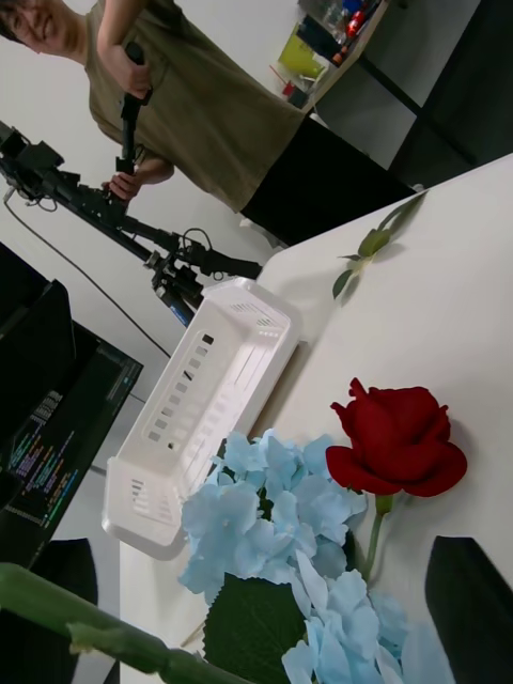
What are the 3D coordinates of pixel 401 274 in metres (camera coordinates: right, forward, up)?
(0.161, 0.448, 0.074)

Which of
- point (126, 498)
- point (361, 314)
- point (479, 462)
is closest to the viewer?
point (479, 462)

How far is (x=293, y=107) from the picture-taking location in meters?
1.131

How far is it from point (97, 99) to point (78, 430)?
1336 millimetres

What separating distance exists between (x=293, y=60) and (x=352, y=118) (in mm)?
486

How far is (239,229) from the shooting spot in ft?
7.488

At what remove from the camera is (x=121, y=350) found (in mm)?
2137

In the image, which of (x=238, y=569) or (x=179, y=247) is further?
(x=179, y=247)

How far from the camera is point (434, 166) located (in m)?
2.108

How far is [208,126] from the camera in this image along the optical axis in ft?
3.681

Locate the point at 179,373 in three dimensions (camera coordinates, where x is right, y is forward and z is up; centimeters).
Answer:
(-13.1, 76.7, -5.5)

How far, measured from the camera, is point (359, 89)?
237.8cm

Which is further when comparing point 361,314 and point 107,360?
point 107,360

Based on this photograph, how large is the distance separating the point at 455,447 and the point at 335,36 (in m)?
2.179

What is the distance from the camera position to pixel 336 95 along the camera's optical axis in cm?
234.7

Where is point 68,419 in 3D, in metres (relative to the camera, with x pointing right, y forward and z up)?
(-0.814, 1.871, -0.340)

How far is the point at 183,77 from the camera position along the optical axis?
1.060 meters

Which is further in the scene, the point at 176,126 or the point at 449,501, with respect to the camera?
the point at 176,126

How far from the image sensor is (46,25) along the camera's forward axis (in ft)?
3.389

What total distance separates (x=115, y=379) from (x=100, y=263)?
22.81 inches

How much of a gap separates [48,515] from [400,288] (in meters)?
1.775

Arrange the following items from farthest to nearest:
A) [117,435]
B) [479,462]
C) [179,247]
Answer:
[117,435]
[179,247]
[479,462]

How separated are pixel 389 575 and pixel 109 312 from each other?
200.3 centimetres
